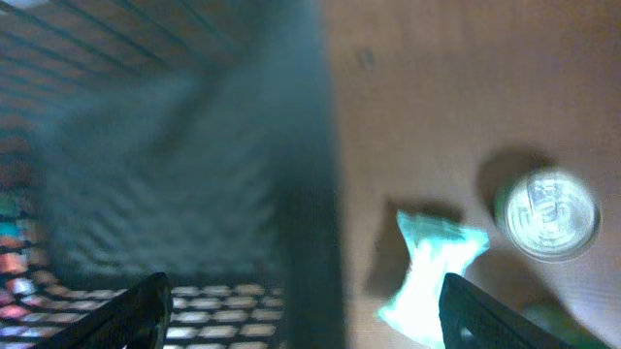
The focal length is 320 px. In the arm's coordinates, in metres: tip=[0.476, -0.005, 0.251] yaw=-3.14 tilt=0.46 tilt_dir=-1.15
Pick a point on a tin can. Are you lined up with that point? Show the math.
Tin can: at (546, 207)
Spot straight below the gripper: (355, 203)
Gap right in the image ≈ 0.169 m
Gap up in the image ≈ 0.004 m
Image right, in the arm's axes = (cos(yaw), sin(yaw)) = (cos(-3.14), sin(-3.14)) = (-1.000, -0.002)
Image up, in the arm's axes = (-sin(yaw), cos(yaw)) = (0.002, -1.000)
Move = gap right * image right + gap up * image up = 0.169 * (-1.000, -0.002) + 0.004 * (0.002, -1.000) = (-0.169, -0.004) m
Goal = tip + move = (0.476, -0.005) + (-0.169, -0.004) = (0.307, -0.009) m
Distance to move = sqrt((-0.169)^2 + (-0.004)^2) = 0.169 m
Lined up (within 0.02 m)? 0.169 >= 0.02, so no
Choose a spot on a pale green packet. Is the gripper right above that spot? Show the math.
Pale green packet: at (447, 243)
Spot straight below the gripper: (355, 203)
Gap right in the image ≈ 0.085 m
Gap up in the image ≈ -0.030 m
Image right, in the arm's axes = (cos(yaw), sin(yaw)) = (cos(-3.14), sin(-3.14)) = (-1.000, -0.002)
Image up, in the arm's axes = (-sin(yaw), cos(yaw)) = (0.002, -1.000)
Move = gap right * image right + gap up * image up = 0.085 * (-1.000, -0.002) + (-0.030) * (0.002, -1.000) = (-0.085, 0.030) m
Goal = tip + move = (0.476, -0.005) + (-0.085, 0.030) = (0.391, 0.025) m
Distance to move = sqrt((-0.085)^2 + 0.030^2) = 0.090 m
Lined up (within 0.02 m)? 0.090 >= 0.02, so no
